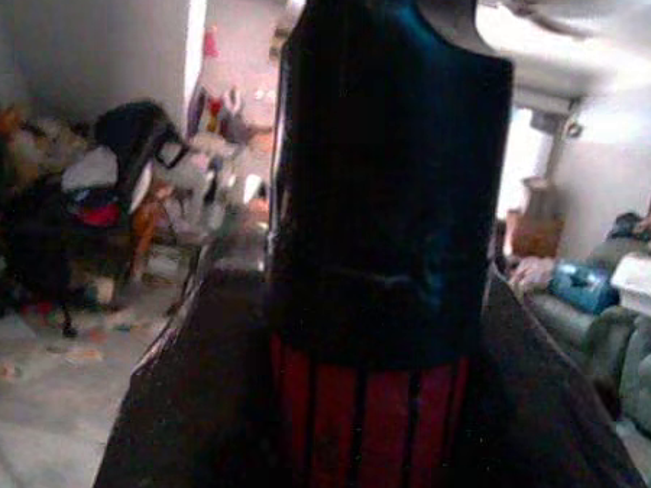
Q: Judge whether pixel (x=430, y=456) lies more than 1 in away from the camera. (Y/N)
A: Y.
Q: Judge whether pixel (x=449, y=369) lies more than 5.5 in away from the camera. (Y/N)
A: N.
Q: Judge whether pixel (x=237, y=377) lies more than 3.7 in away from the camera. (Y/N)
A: N.
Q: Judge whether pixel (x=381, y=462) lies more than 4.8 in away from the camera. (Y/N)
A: N.
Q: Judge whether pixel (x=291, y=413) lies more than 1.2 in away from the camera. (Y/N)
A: Y.
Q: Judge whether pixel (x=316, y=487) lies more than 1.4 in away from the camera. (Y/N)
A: Y.
